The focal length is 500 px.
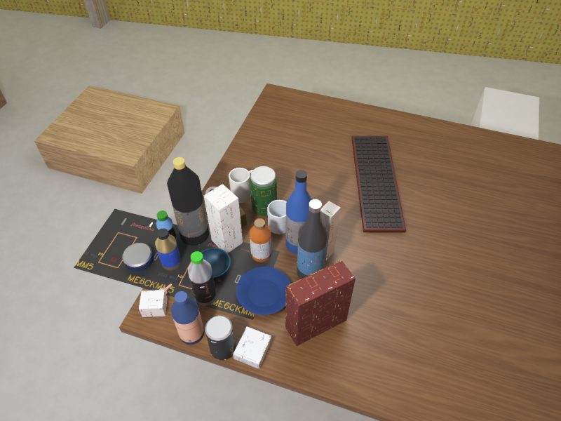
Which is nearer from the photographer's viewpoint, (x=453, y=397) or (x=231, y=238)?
(x=453, y=397)

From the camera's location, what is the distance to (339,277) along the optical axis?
1.180 m

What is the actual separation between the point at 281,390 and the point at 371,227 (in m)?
0.997

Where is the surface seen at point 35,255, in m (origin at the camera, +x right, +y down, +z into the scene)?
(-1.288, 0.234, 2.612)

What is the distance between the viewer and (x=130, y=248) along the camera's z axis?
145.0cm

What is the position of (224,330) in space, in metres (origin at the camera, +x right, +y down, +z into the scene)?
(-0.135, 0.288, 1.188)

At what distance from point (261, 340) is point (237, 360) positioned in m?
0.078

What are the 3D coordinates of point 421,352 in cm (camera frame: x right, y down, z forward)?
(36.2, 36.6, 128.1)

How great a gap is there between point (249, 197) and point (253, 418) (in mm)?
1020

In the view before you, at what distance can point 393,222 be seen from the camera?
153.8 cm

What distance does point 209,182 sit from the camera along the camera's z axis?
5.473 ft

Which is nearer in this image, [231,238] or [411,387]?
[411,387]

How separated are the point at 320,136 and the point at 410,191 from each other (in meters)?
0.393

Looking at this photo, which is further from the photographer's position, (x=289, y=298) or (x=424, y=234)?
(x=424, y=234)

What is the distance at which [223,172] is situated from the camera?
169.8cm

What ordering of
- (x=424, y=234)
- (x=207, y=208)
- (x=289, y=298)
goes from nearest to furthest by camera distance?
(x=289, y=298) → (x=207, y=208) → (x=424, y=234)

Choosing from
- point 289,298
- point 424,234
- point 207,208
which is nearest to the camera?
point 289,298

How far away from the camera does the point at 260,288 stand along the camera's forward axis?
1400mm

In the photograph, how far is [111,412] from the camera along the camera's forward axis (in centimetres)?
209.3

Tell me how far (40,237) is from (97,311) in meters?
0.609

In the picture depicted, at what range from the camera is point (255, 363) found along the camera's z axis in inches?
48.54

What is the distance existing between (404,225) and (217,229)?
1.893ft

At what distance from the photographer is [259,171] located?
4.897 ft
